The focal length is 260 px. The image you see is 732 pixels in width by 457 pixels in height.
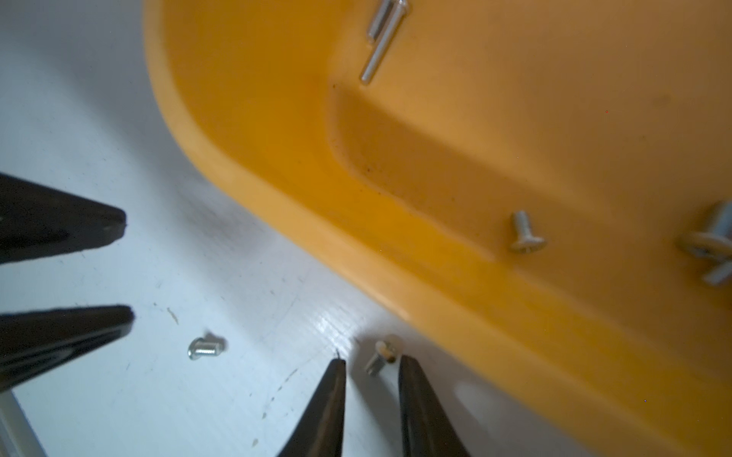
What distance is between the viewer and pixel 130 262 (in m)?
0.138

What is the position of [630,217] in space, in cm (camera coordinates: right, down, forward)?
(8.3, -0.3, 8.0)

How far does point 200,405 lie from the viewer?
4.73 inches

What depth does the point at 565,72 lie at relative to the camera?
87 mm

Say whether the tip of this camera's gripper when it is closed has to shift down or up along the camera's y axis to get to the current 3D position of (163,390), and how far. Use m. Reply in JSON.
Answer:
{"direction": "down", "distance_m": 0.025}

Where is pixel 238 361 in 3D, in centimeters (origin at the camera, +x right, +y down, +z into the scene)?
(-5.8, 5.7, 11.6)

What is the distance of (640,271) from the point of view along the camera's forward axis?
7.9cm

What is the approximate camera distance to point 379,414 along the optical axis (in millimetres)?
98

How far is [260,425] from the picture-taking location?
0.365 ft

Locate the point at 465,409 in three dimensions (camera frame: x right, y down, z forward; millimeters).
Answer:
(35, 60, 90)

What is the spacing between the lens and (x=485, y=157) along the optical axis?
0.092 m

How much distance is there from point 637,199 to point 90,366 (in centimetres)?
25.8

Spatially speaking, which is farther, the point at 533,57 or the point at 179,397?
the point at 179,397

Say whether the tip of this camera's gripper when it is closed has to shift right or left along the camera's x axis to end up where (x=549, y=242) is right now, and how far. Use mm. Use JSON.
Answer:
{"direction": "right", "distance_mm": 61}

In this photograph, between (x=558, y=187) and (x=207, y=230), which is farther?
(x=207, y=230)

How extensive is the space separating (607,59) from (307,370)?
151mm

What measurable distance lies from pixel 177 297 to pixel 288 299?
62 mm

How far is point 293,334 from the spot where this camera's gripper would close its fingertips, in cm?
3.5

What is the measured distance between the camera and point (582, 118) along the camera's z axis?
85 mm

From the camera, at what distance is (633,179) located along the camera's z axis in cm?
8.0

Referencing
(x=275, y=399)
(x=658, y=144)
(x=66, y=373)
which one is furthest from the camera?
(x=66, y=373)

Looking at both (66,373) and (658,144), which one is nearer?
(658,144)

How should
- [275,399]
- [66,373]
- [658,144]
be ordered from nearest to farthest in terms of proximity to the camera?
[658,144]
[275,399]
[66,373]

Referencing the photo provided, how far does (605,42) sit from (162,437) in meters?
0.239

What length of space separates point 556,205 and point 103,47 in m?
0.251

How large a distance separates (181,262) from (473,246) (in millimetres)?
136

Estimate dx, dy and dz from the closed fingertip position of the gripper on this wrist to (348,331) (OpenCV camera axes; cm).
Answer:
(-0.8, -1.2, 0.8)
